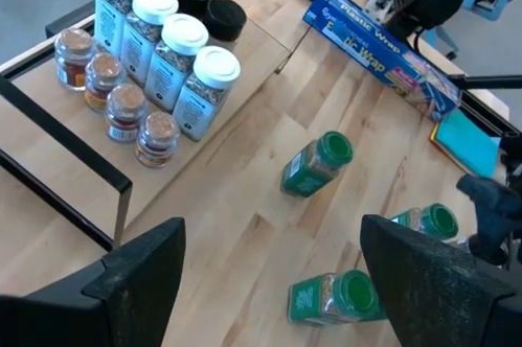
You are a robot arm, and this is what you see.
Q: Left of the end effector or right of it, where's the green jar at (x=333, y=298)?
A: right
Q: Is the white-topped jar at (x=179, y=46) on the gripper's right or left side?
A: left
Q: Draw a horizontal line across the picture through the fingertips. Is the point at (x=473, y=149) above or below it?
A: Above.
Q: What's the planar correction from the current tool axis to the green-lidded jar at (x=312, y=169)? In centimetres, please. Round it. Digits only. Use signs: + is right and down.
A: 8, 9
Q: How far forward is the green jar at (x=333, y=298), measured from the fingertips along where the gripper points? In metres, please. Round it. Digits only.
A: 0.17
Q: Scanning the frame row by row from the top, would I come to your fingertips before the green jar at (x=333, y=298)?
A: Yes.
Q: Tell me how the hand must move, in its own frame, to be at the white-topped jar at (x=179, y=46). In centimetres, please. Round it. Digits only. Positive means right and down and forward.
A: -7, -6, 25
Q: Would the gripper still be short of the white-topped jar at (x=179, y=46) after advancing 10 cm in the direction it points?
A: Yes.
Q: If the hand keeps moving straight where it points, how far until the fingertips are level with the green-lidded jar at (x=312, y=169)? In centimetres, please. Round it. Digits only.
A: 30
